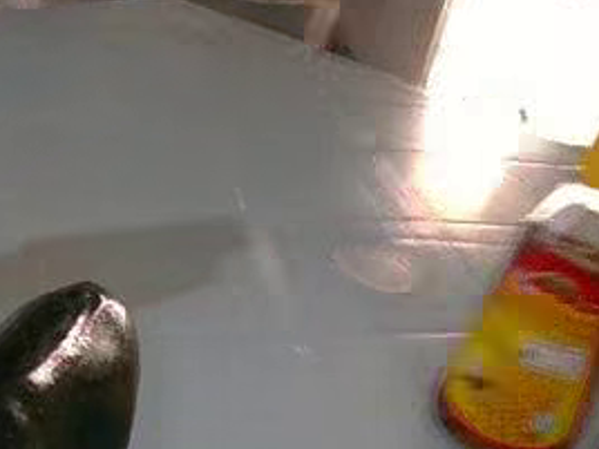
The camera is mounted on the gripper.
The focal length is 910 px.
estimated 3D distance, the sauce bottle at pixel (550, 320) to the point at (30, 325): 240 mm.
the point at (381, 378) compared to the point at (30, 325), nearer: The point at (30, 325).
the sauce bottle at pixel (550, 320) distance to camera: 299 mm.
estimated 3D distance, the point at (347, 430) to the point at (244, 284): 100 mm.
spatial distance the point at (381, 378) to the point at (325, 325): 39 mm.
